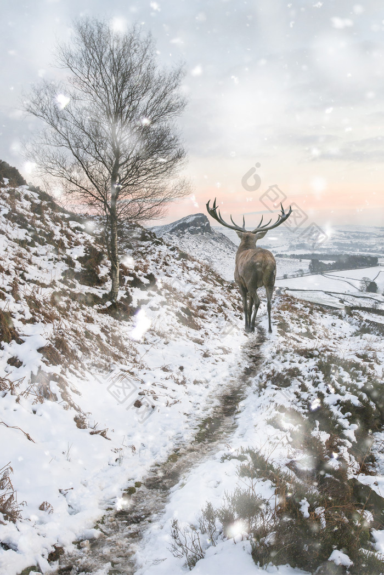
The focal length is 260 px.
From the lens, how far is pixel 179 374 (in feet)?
23.3

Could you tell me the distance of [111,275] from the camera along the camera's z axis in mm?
9602

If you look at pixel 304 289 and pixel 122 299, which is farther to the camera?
pixel 304 289

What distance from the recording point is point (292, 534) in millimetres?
2479

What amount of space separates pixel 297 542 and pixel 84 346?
16.6 feet

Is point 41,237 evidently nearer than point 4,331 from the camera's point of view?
No

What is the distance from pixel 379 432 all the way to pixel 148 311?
7.50 metres

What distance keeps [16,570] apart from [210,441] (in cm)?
303

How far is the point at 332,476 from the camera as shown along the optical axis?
3.55 metres

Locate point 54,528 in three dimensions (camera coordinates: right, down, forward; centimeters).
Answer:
(-143, 250, 274)

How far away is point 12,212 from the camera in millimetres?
10188

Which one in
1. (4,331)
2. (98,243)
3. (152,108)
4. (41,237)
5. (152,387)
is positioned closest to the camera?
(4,331)

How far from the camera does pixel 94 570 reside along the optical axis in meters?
2.48

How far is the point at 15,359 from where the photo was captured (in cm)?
447

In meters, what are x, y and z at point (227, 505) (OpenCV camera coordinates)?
(0.40, 2.46, 2.98)

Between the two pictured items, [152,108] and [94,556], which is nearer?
[94,556]

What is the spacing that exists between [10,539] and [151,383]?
3861 millimetres

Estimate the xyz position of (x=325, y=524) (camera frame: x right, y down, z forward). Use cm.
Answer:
(133, 238, 264)

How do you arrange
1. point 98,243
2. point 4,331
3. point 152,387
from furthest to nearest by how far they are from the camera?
point 98,243, point 152,387, point 4,331

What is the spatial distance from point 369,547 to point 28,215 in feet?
42.6

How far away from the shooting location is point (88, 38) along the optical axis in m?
7.45

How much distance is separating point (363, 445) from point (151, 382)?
4.32 m

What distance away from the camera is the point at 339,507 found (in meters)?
2.94
